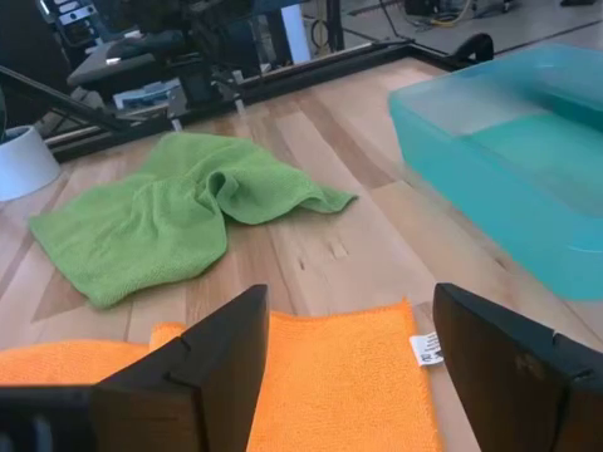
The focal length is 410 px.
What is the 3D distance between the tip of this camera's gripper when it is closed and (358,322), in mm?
156

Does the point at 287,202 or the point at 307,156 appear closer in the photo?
the point at 287,202

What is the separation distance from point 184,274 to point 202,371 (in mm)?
291

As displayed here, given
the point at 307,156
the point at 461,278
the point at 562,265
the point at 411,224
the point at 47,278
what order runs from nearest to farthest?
the point at 562,265 < the point at 461,278 < the point at 411,224 < the point at 47,278 < the point at 307,156

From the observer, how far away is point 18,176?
0.579 meters

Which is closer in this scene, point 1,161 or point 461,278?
point 461,278

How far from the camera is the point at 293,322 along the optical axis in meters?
0.271

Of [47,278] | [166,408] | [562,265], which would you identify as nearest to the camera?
[166,408]

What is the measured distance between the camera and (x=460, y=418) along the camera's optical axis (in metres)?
0.196

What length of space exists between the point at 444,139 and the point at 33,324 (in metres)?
0.361

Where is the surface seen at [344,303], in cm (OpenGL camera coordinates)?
(3.0, -5.2, -27.7)

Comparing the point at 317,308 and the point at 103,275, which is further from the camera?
the point at 103,275

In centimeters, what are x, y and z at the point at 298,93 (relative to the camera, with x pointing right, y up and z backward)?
(-0.5, 22.2, -68.6)

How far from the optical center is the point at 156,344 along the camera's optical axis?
0.914 ft

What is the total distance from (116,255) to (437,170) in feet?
1.001

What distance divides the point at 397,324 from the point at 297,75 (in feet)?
1.875

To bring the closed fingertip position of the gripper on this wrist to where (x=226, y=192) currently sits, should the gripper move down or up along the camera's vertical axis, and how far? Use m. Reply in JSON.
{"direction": "up", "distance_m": 0.051}

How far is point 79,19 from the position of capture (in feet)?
1.544

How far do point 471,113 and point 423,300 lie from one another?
246 mm

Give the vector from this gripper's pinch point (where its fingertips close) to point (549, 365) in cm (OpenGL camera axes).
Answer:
(2.5, -0.3, 4.7)

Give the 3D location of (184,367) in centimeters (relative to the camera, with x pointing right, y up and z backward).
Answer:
(-1.8, -2.2, -6.3)

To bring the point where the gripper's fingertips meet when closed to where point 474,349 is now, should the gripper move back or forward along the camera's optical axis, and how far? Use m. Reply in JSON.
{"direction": "back", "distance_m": 0.025}

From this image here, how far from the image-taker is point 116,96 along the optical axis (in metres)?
0.970

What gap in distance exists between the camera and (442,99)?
402 millimetres

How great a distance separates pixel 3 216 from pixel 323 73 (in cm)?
52.3

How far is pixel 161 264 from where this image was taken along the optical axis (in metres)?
0.354

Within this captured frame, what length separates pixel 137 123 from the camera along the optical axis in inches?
27.27
